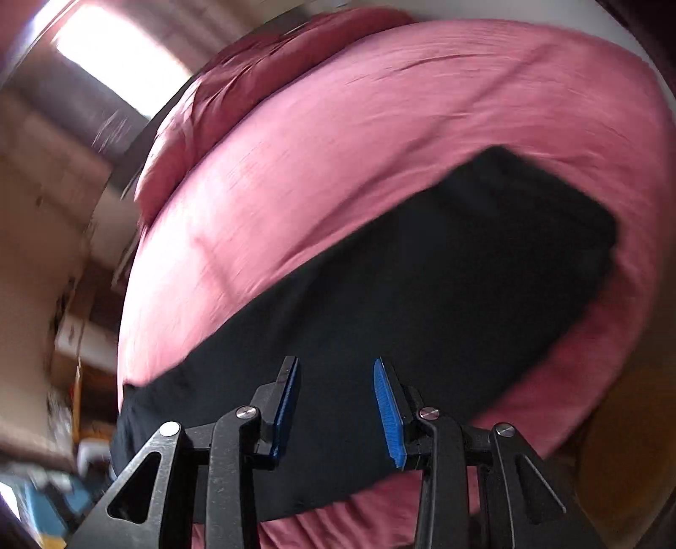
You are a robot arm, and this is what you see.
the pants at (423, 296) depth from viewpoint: 18 cm
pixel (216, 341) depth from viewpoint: 26 cm
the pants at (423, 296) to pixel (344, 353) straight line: 7 cm
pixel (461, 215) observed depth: 19 cm
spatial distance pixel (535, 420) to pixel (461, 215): 17 cm
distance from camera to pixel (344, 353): 19 cm
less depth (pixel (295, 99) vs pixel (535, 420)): Pixel (535, 420)
